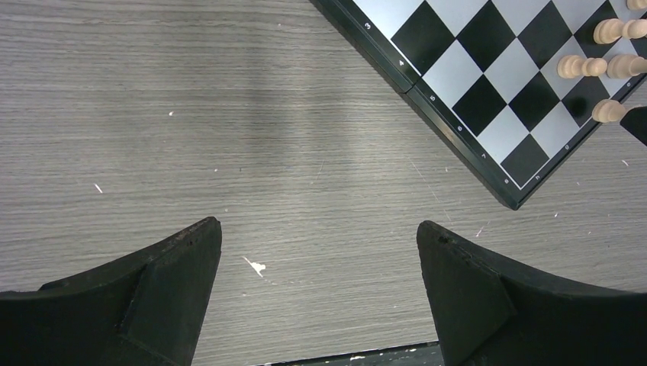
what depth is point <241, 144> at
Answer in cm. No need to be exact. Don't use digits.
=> Twenty-two centimetres.
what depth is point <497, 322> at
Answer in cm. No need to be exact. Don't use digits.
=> Eight centimetres.
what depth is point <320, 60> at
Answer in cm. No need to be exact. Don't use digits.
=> Twenty-two centimetres.
